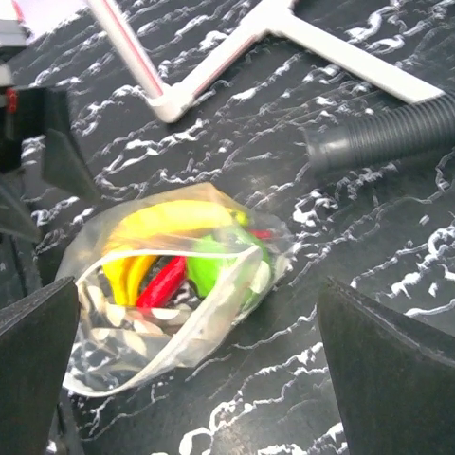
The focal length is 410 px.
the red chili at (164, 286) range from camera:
0.430 m
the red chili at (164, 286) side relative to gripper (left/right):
left
